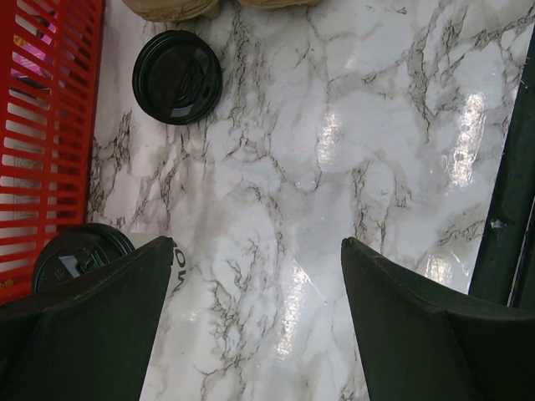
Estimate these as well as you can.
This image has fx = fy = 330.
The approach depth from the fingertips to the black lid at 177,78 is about 24 cm.
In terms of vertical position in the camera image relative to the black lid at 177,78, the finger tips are further down.
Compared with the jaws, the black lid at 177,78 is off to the left.
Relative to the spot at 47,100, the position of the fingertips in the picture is lower.
